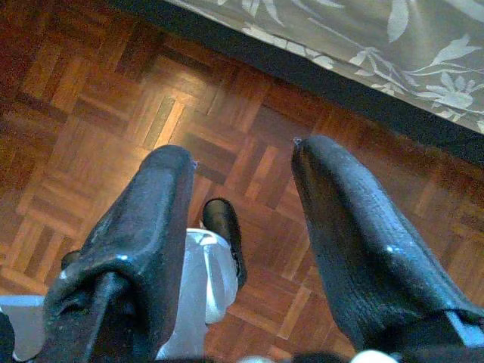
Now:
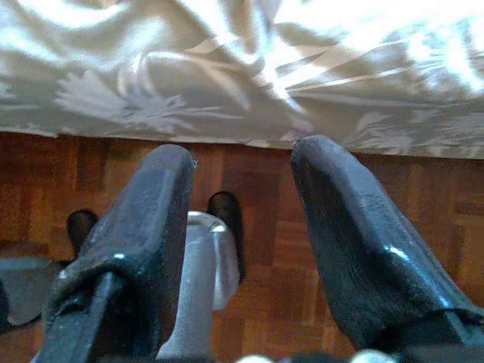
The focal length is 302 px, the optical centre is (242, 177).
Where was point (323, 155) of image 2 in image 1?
on the gripper
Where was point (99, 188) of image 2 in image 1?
[129, 87]
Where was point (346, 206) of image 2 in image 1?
on the gripper
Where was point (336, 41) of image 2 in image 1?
out of view
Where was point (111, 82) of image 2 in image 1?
out of view
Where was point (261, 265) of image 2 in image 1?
[257, 214]
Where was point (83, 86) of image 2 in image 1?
out of view
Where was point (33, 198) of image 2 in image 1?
[62, 73]
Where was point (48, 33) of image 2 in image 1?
out of view
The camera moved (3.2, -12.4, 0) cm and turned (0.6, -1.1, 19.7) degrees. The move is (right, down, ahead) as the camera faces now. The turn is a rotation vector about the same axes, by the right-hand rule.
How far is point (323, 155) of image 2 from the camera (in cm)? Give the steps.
In image 1: it moves with the camera, so can't triangulate
Depth by eye ≈ 7.9 cm
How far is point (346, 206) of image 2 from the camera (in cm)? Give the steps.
In image 1: it moves with the camera, so can't triangulate
Depth by eye ≈ 6.3 cm
